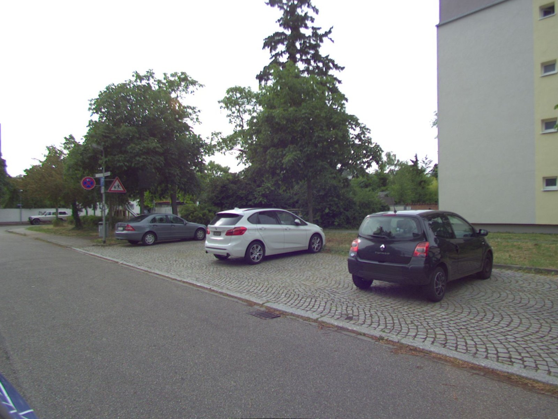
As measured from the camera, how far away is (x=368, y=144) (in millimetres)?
14415

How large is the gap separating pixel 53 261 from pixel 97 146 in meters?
6.92

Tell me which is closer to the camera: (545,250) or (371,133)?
(545,250)

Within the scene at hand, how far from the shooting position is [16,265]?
10.2 meters

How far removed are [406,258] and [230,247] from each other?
5.08 meters

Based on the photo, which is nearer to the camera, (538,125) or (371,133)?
(371,133)

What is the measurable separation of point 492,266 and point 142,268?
881cm

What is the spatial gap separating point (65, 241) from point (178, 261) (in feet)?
38.7

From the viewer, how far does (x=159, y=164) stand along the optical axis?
16.9 meters

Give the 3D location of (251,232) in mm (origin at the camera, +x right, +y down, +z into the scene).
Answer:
(-769, 617, 9693)

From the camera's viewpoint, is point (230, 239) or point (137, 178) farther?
point (137, 178)

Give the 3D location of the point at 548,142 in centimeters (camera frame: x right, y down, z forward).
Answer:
(1314, -316, 1715)

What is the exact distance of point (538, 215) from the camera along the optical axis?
17.5 m

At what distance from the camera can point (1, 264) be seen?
10461mm

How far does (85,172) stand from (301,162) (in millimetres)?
11672

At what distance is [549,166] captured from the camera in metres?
17.2

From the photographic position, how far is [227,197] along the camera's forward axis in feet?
96.1

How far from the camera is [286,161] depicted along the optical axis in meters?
12.8

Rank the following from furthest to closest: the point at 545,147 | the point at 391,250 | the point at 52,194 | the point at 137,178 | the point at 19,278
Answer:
the point at 52,194 → the point at 137,178 → the point at 545,147 → the point at 19,278 → the point at 391,250

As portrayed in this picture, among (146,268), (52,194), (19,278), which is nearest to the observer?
(19,278)

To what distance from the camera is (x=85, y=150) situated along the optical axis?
1724 cm

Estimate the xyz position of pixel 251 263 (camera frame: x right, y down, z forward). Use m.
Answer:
(-0.77, 1.45, 9.68)

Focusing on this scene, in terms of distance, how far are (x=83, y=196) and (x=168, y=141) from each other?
9824 millimetres
